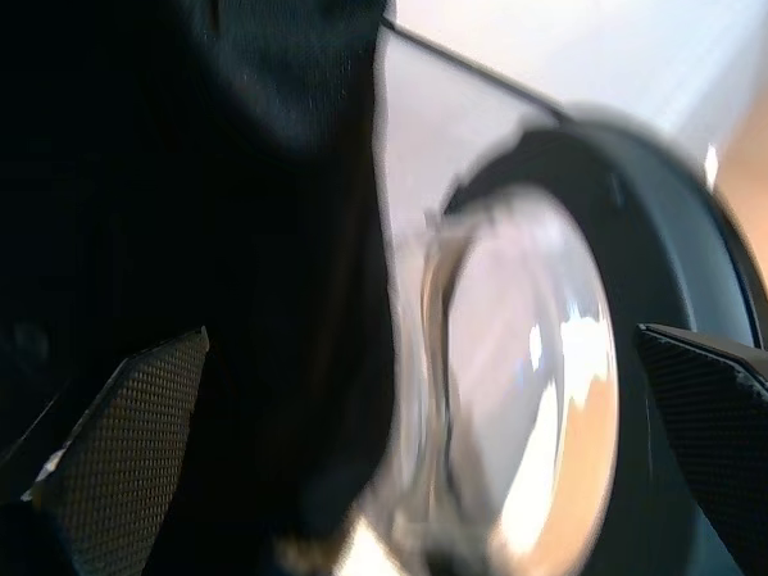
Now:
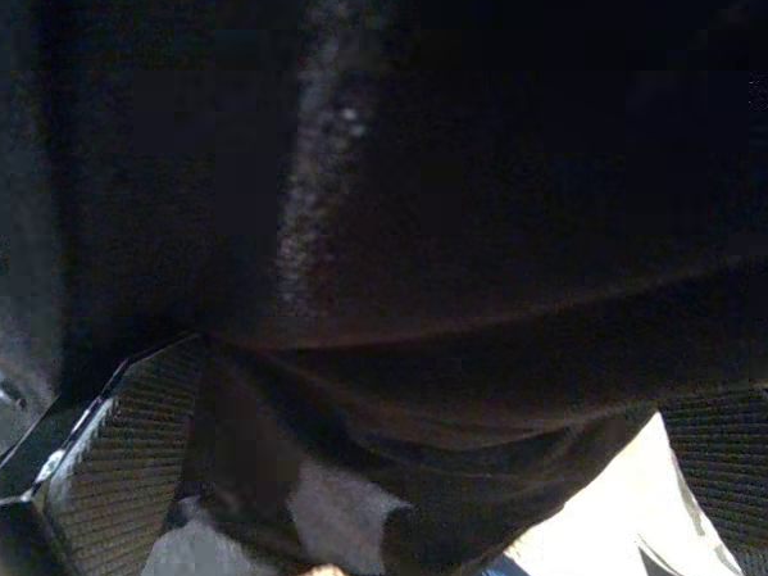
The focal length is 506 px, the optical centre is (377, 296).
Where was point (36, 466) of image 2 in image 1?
on the gripper
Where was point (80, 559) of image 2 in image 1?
on the gripper
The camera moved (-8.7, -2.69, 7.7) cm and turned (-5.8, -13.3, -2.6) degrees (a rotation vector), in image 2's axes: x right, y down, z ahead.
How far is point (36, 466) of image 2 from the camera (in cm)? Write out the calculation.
Same point in image 1: it moves with the camera, so can't triangulate
Depth ≈ 6.0 cm
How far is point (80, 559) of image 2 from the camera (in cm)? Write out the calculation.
Same point in image 1: it moves with the camera, so can't triangulate
Depth ≈ 6.5 cm
